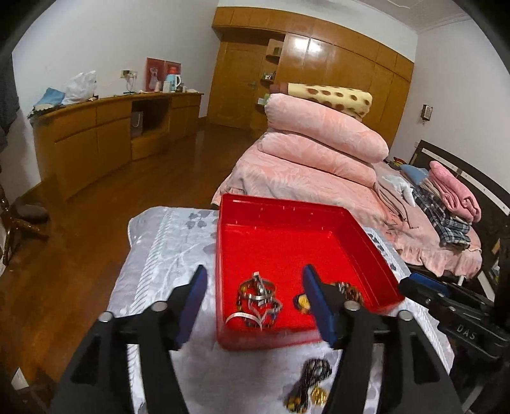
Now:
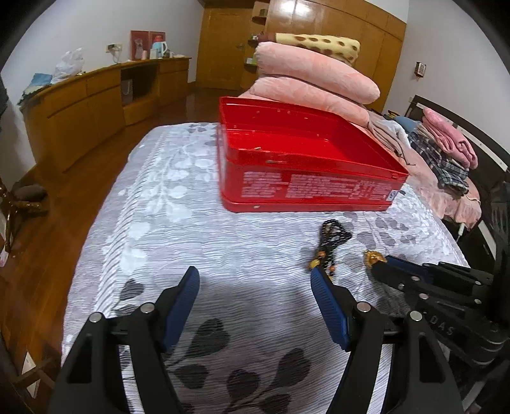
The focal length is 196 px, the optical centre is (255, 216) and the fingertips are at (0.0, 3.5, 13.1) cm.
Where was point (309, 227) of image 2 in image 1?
[294, 363]
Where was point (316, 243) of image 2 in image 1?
[299, 379]
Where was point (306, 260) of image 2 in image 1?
[288, 394]
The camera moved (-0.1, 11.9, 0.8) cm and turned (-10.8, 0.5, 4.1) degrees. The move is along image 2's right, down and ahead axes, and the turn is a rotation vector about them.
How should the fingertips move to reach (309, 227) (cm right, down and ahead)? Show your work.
Same point in image 1: (294, 363)
Lens distortion: too large to triangulate
Depth by eye ≈ 19.9 cm
Right of the camera = (x - centre x) * depth / focal length = (309 - 255) * 19.9 / 196 = 5.5 cm
Down from the camera = (y - centre y) * depth / focal length = (227 - 216) * 19.9 / 196 = 1.1 cm
From the fingertips = (right, down, depth) - fingertips = (5.5, 1.1, 19.9) - (0.0, 3.5, 13.1) = (5.5, -2.4, 6.8) cm
Would closing now pinch that exact spot? no
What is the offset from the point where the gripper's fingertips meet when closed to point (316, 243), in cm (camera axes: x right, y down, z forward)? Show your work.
Same point in image 1: (299, 379)
Lens distortion: too large to triangulate
Depth by eye ≈ 18.4 cm
Right of the camera ≈ 6.0 cm
Down from the camera ≈ 2.6 cm
From the fingertips = (right, down, depth) - fingertips = (6.0, 2.6, 18.4) - (0.0, 3.5, 13.1) = (6.0, -0.9, 5.3) cm
Would closing now pinch that exact spot? no
